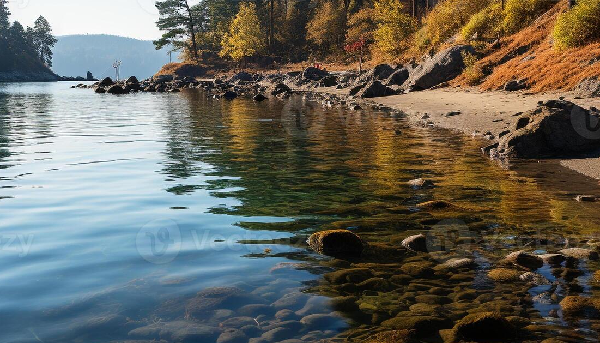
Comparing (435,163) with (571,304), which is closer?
(571,304)

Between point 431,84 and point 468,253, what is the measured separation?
27.1m

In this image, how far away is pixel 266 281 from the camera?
591 centimetres

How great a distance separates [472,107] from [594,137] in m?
9.64

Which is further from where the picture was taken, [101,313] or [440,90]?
[440,90]

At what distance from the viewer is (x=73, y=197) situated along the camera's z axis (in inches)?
391

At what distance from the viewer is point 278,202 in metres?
9.52

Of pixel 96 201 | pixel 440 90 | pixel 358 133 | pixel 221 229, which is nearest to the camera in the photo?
pixel 221 229

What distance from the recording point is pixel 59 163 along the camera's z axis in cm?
1374

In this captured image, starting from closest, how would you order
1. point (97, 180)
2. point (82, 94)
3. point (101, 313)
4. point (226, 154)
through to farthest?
point (101, 313), point (97, 180), point (226, 154), point (82, 94)

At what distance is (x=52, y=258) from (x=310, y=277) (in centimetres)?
300

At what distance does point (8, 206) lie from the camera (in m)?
9.13

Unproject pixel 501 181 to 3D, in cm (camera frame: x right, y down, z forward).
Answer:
(364, 16, 1081)

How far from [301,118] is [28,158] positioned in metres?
12.5

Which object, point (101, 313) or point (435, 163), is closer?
point (101, 313)

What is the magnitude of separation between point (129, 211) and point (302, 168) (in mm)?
4797

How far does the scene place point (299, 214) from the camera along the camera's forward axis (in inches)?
344

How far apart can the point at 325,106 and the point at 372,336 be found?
89.4ft

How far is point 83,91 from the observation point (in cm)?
6408

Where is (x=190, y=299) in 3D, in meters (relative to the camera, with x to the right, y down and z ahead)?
(-1.03, 1.19, 5.42)

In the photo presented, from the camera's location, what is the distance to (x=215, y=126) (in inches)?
892

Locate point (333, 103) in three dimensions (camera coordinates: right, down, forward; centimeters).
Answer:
(193, -395, 3344)

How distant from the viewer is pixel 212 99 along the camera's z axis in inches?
1673
